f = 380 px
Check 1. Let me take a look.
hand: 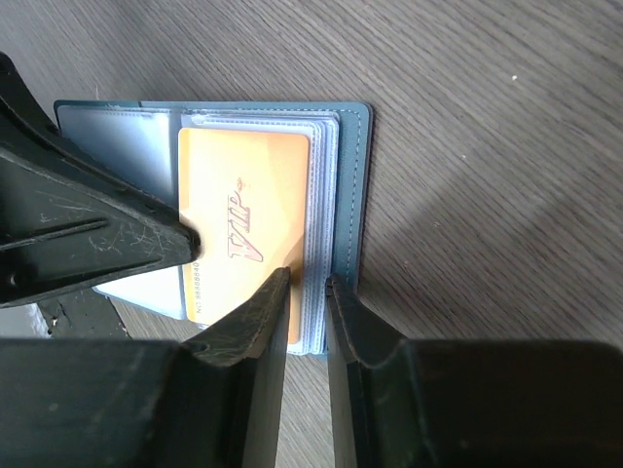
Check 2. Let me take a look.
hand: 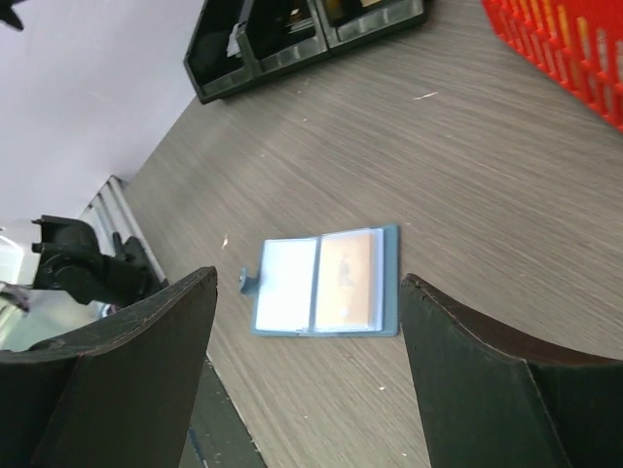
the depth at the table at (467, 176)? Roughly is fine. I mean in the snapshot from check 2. Its depth is about 0.34 metres.
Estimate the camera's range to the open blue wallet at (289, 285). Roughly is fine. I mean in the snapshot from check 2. That's 0.38 metres.
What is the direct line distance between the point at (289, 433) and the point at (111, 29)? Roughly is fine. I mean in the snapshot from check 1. Somewhere around 0.25 metres.
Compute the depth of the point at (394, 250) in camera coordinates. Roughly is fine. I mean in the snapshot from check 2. Roughly 0.35 metres from the viewpoint.
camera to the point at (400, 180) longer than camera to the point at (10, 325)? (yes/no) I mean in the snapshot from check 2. no
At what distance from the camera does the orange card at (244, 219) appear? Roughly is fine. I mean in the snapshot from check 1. The camera is 0.15 metres from the orange card at (244, 219).
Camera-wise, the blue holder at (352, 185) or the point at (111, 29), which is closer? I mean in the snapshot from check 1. That's the blue holder at (352, 185).
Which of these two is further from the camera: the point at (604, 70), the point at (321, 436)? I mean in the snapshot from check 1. Probably the point at (321, 436).
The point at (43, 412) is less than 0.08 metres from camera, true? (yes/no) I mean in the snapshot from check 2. yes
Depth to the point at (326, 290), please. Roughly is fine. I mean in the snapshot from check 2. I'd say 0.36 metres.
